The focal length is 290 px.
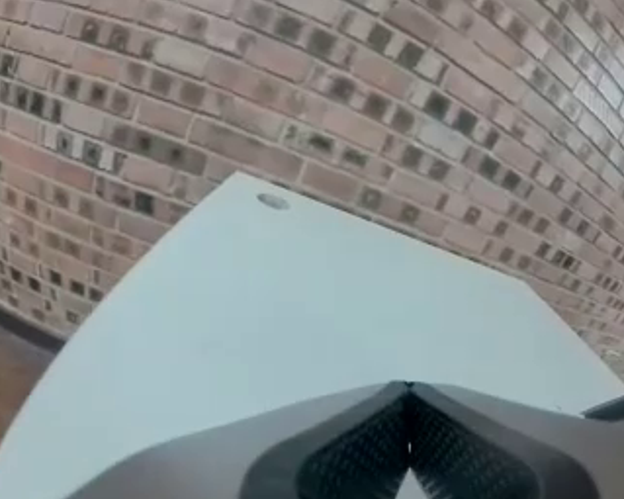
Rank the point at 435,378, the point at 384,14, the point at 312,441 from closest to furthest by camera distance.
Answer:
the point at 312,441 → the point at 435,378 → the point at 384,14

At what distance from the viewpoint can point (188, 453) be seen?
0.07m

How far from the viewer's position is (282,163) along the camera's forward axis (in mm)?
597

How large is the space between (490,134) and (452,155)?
102mm

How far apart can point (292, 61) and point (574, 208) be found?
2.670 feet

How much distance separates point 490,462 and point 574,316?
118.7 cm

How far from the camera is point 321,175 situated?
604mm

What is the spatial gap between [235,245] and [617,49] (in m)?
0.98

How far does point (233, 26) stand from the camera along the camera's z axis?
0.48m

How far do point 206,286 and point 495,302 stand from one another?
504 millimetres

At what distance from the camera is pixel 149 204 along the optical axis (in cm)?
64.3

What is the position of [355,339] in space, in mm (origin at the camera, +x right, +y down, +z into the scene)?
(40, 91, 291)

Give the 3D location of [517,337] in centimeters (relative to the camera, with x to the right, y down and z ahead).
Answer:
(32.6, 15.2, 39.4)

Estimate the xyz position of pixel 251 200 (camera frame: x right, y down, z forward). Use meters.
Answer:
(-0.101, -0.079, 0.498)

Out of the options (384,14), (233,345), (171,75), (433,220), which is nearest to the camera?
(233,345)

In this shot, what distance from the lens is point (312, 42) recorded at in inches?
19.22

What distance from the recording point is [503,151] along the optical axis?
0.55 m

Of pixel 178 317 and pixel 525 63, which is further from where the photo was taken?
pixel 525 63

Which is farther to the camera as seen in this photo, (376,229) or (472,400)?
(376,229)

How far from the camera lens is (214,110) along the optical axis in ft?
1.82

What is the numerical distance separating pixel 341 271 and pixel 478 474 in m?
0.34

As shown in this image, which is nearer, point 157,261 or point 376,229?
point 157,261

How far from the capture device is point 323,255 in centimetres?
42.6
